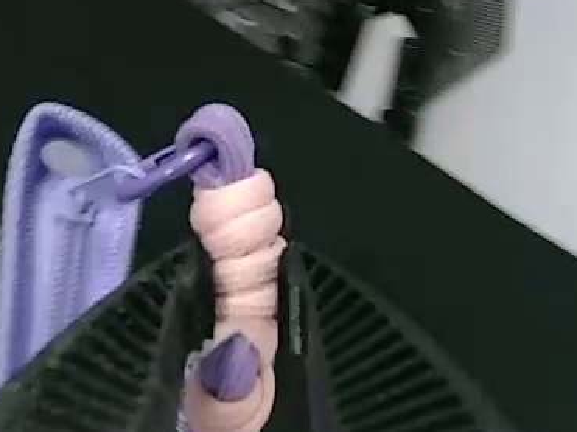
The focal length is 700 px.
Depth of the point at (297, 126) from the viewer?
45.6 cm
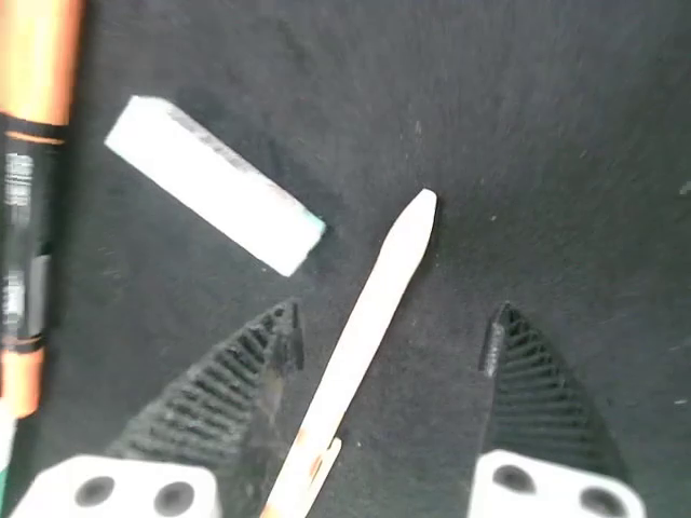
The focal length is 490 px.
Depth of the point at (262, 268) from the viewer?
15.8 cm
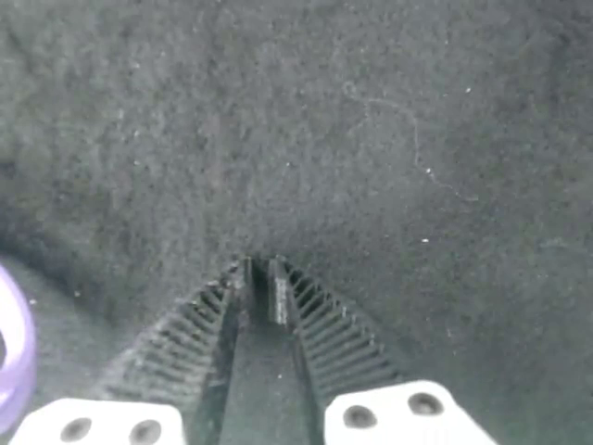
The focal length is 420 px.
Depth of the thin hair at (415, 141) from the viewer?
13.1 cm
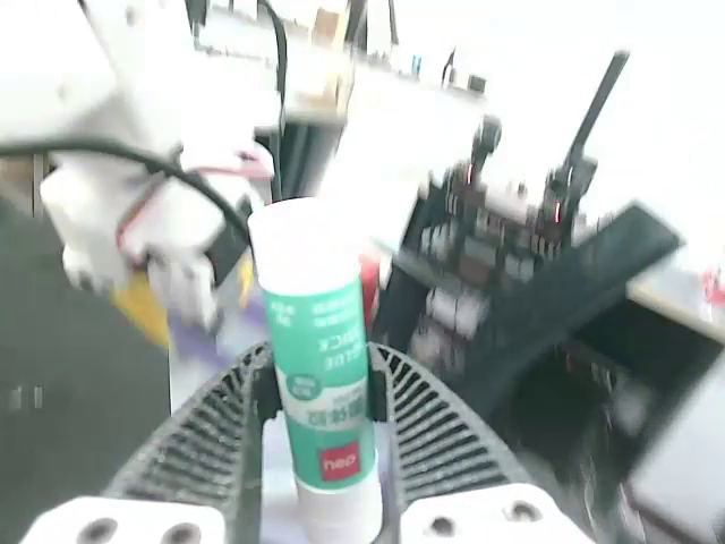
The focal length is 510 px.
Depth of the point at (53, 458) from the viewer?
32.6 cm
